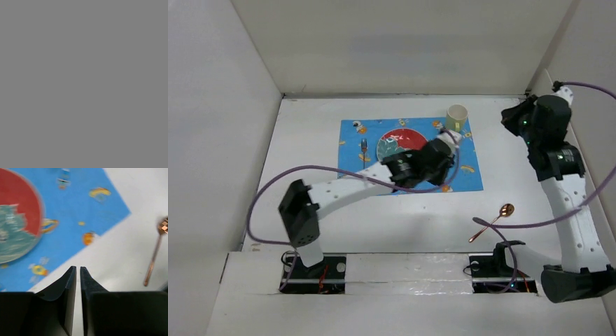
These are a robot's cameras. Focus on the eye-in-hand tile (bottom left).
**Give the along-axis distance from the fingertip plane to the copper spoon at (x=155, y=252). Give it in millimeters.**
169

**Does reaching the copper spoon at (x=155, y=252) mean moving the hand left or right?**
right

